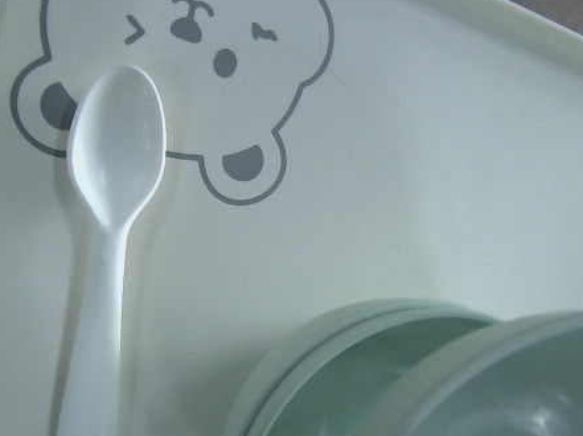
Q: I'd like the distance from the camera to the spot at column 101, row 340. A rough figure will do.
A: 222 mm
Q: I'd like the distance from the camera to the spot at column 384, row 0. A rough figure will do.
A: 254 mm
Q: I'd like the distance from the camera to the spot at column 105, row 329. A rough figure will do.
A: 222 mm
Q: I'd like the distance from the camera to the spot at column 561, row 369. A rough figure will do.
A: 183 mm
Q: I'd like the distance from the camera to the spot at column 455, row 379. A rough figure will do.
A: 157 mm
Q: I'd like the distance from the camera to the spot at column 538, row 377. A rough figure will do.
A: 184 mm
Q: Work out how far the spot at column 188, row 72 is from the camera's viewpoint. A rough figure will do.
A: 230 mm
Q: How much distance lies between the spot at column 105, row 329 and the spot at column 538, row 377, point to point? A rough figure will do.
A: 148 mm
